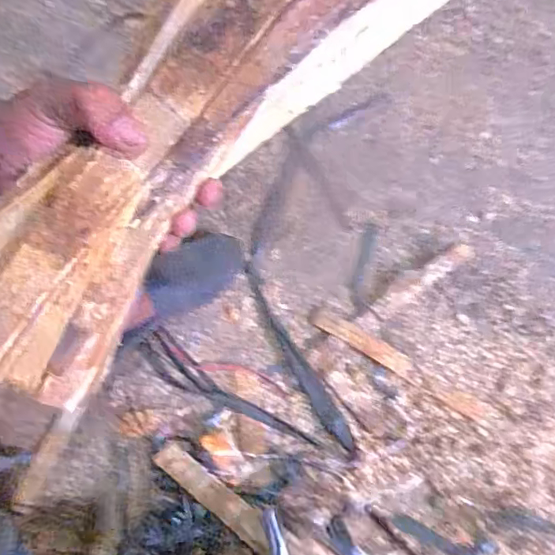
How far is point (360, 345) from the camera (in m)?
0.80
